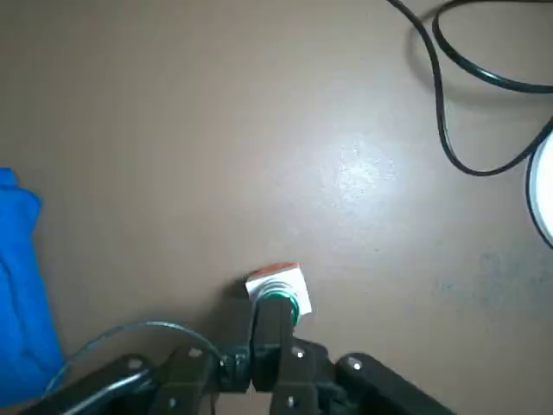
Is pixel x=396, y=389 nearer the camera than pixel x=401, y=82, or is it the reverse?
Going with pixel x=396, y=389.
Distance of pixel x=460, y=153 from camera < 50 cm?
yes
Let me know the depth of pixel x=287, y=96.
Maybe 25.5 cm.
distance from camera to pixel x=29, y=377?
Maybe 24.3 cm.
